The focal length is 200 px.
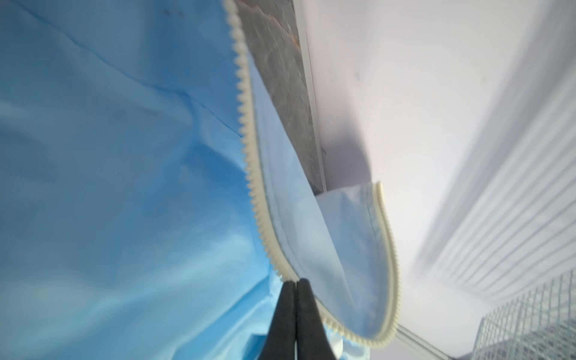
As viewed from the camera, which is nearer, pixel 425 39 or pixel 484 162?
pixel 425 39

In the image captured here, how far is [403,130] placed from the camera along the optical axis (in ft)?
0.777

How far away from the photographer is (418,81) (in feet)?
0.647

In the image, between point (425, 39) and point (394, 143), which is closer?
point (425, 39)

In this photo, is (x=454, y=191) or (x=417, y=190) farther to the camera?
(x=417, y=190)

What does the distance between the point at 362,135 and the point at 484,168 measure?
0.130 metres

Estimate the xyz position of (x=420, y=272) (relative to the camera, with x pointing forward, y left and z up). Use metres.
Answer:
(0.414, -0.264, -0.183)

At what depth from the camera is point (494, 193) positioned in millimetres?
226

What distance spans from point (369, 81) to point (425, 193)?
0.534 feet

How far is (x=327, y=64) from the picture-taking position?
23.4 centimetres

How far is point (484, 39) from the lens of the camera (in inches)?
6.10

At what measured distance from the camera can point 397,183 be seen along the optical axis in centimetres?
29.3

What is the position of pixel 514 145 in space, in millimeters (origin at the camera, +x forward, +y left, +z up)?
(188, -208, 27)

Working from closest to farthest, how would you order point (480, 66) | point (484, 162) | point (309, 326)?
point (309, 326) < point (480, 66) < point (484, 162)

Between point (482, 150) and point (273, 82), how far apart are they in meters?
0.218

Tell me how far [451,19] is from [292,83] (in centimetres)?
13.2

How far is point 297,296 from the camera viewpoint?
0.264 feet

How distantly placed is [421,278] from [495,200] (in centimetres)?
26.6

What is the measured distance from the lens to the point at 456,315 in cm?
44.6

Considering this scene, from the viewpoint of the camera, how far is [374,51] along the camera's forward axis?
0.200 meters

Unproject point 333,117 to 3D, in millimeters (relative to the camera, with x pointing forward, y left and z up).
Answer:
(277, -58, 76)

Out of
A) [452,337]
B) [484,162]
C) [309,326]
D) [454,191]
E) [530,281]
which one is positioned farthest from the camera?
[452,337]

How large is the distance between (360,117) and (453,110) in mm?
93
